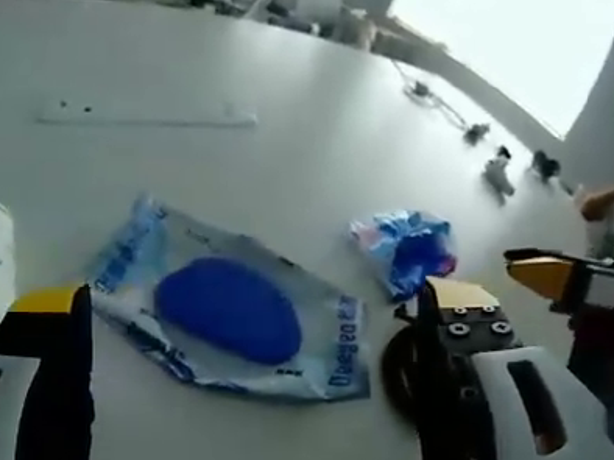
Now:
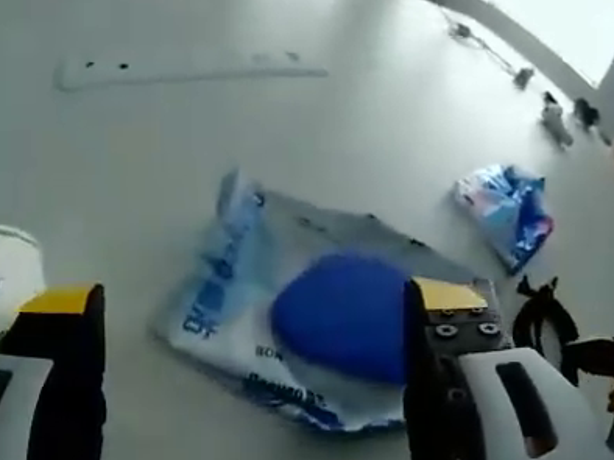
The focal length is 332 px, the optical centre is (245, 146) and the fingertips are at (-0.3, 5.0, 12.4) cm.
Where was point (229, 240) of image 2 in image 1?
[133, 236]
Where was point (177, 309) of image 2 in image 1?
[92, 273]
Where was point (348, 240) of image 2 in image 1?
[225, 251]
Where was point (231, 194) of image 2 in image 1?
[140, 206]
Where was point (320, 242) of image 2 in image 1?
[201, 248]
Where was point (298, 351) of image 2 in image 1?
[171, 318]
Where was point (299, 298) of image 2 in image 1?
[179, 283]
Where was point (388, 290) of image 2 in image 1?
[252, 290]
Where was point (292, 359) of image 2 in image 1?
[163, 321]
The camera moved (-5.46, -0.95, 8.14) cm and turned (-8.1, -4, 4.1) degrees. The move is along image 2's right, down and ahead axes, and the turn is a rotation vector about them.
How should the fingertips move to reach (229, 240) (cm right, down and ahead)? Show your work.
Same point in image 1: (133, 236)
Lens distortion: too large to triangulate
Depth ≈ 16.0 cm
Right of the camera ≈ -0.8 cm
Down from the camera ≈ 4.7 cm
From the fingertips = (right, down, depth) - fingertips = (-0.8, 4.7, 16.0) - (-0.3, 5.0, 12.4) = (-0.5, -0.3, 3.6) cm
Is that point where the fingertips would close? no
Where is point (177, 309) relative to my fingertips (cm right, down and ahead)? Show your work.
Same point in image 1: (92, 273)
Lens distortion: too large to triangulate
Depth ≈ 13.4 cm
Right of the camera ≈ -3.0 cm
Down from the camera ≈ 7.3 cm
From the fingertips = (right, down, depth) - fingertips = (-3.0, 7.3, 13.4) - (-0.3, 5.0, 12.4) = (-2.7, 2.3, 1.0) cm
Is that point where the fingertips would close? no
